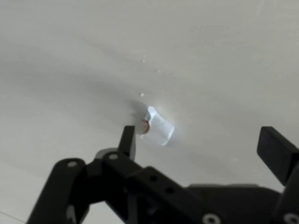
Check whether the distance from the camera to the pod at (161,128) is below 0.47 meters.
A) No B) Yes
B

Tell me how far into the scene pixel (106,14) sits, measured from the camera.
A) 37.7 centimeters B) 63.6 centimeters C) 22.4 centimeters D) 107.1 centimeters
C

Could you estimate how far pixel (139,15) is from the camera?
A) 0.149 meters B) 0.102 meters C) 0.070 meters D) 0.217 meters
D

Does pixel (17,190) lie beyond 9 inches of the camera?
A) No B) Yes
B

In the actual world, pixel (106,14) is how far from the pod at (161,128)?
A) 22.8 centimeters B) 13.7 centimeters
B

